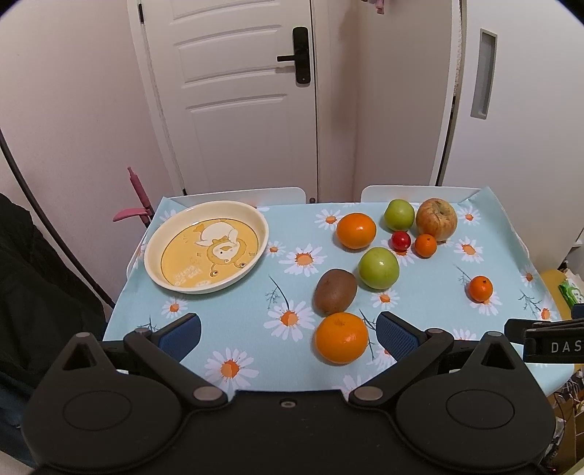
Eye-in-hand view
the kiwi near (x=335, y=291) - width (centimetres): 4.9
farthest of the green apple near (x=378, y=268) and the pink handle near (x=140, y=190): pink handle
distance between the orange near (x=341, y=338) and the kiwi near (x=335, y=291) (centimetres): 6.8
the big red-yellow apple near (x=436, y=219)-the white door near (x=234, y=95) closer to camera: big red-yellow apple
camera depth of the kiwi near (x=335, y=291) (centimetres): 32.2
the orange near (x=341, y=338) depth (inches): 10.5
